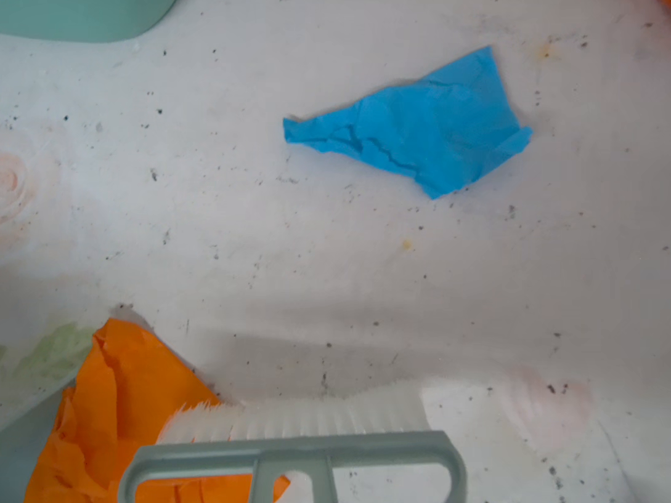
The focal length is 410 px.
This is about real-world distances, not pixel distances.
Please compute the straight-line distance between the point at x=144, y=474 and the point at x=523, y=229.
173 mm
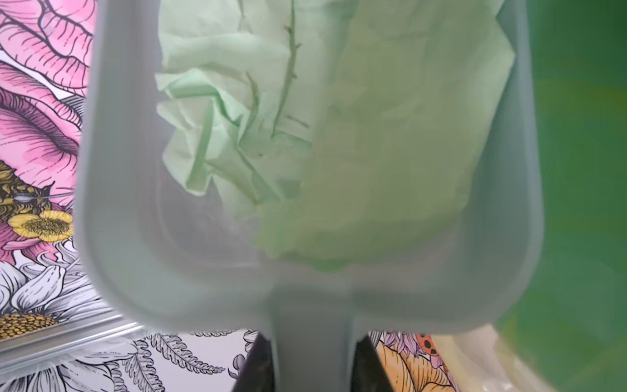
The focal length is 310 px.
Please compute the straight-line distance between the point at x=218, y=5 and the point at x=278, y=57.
24 mm
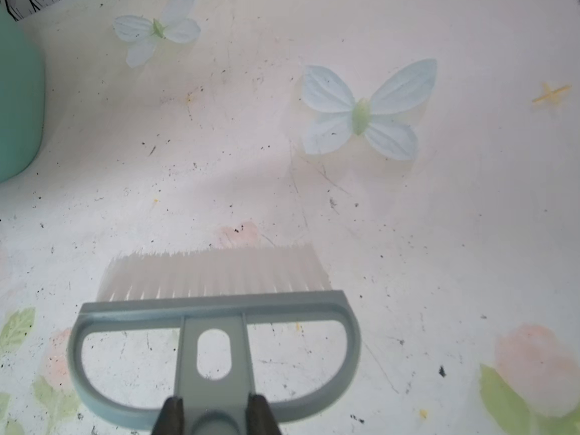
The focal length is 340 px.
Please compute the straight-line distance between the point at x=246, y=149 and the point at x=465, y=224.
169 mm
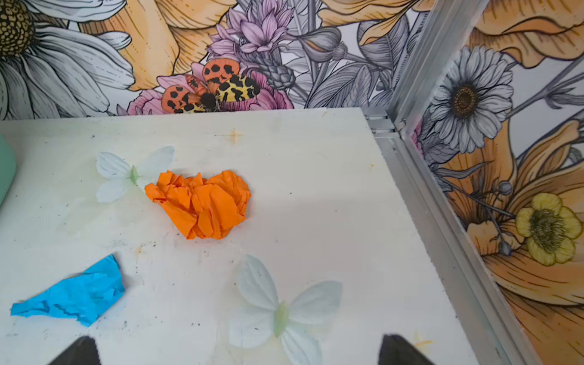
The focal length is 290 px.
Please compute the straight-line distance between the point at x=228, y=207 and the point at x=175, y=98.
216 mm
